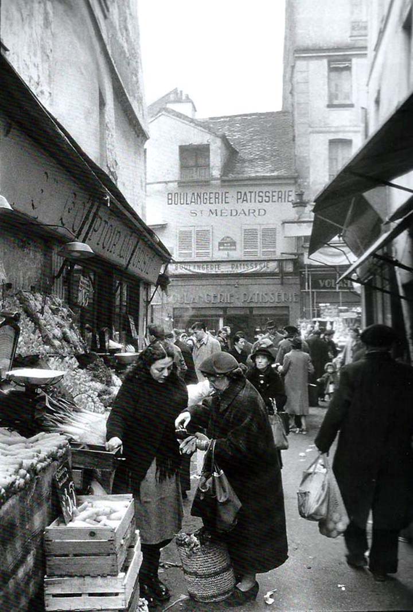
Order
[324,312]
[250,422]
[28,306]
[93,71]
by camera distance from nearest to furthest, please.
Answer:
[250,422] → [28,306] → [93,71] → [324,312]

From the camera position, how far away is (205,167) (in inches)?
1105

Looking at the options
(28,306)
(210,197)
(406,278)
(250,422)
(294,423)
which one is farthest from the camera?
(210,197)

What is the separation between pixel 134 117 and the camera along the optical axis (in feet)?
46.0

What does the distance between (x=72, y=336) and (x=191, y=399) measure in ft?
5.69

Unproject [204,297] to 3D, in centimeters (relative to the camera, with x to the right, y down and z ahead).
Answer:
(-9, -41, 2697)

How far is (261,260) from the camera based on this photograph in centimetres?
2688

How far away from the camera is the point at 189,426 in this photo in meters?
4.69

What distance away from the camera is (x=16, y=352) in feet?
16.3

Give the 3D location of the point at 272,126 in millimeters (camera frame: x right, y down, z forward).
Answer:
(3451, -9337, 30609)

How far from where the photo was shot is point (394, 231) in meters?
5.71

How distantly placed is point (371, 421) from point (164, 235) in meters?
24.1

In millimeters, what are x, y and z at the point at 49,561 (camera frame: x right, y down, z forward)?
(-852, 1380, 3182)

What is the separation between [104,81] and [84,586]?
9.27 metres

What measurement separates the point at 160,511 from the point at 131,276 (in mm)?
8716

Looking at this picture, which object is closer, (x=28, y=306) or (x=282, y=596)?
(x=282, y=596)

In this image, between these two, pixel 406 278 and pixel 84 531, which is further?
pixel 406 278

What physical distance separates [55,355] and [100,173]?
3000 millimetres

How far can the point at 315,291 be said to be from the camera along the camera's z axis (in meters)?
26.1

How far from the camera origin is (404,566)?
191 inches

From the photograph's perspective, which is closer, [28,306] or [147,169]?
[28,306]

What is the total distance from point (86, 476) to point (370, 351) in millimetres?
2477

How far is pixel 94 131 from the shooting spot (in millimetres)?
10125
